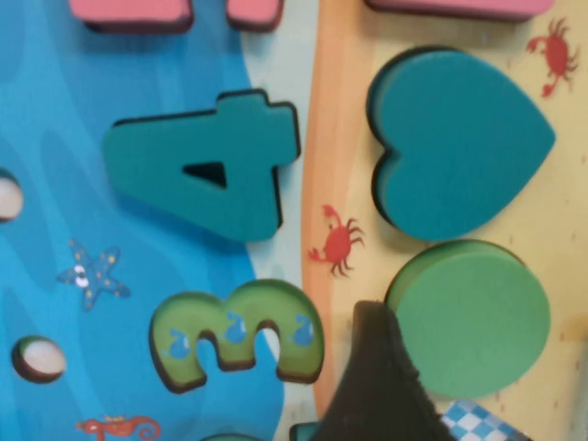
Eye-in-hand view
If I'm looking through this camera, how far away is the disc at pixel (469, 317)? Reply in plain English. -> 116 millimetres from the camera.
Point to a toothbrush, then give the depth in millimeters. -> I don't see a toothbrush.
